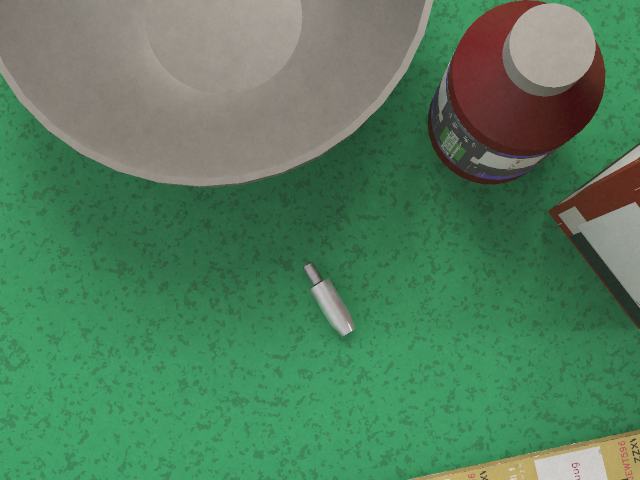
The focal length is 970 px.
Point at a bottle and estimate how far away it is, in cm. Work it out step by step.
Pixel: (516, 90)
Endpoints: (467, 30), (558, 148)
Size in the image = sqrt((558 - 467)^2 + (148 - 30)^2) = 149 px
Actual size ≈ 5.8 cm
Distance from the camera = focal length * actual size / size in the image = 970 * 5.8 / 149 = 37.8 cm
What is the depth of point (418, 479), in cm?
44.6
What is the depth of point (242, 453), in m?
0.448
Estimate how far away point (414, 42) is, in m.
0.383
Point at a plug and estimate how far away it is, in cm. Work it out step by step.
Pixel: (329, 301)
Endpoints: (307, 264), (348, 332)
Size in the image = sqrt((348 - 307)^2 + (332 - 264)^2) = 79 px
Actual size ≈ 3.7 cm
Distance from the camera = focal length * actual size / size in the image = 970 * 3.7 / 79 = 45.4 cm
